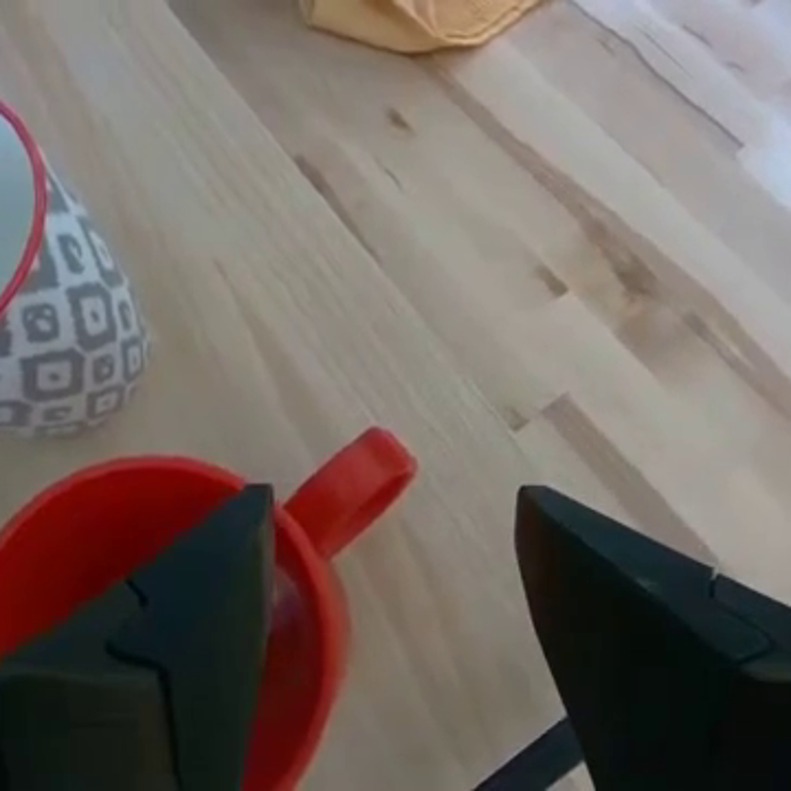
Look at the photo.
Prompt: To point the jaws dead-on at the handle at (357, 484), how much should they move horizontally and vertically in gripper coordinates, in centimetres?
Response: Go 0.8 centimetres left and 2.6 centimetres down.

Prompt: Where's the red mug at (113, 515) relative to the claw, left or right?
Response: I'm going with left.

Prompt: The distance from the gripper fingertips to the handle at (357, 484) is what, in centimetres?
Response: Estimated at 6.5 centimetres.

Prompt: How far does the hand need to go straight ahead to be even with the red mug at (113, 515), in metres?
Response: 0.065 metres forward.

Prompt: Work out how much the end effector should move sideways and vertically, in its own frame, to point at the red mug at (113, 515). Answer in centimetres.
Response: Shift 7.1 centimetres left and 3.8 centimetres down.

